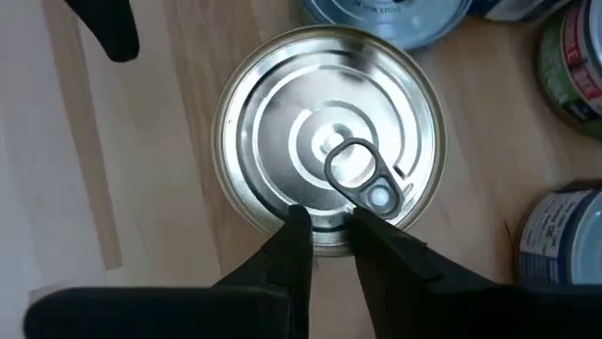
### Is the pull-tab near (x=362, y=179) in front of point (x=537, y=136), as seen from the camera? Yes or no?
yes

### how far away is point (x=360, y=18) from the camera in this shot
5.1 inches

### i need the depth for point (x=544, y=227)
5.0 inches

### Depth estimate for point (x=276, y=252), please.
2.9 inches

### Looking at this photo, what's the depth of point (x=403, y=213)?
4.4 inches

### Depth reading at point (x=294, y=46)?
4.6 inches

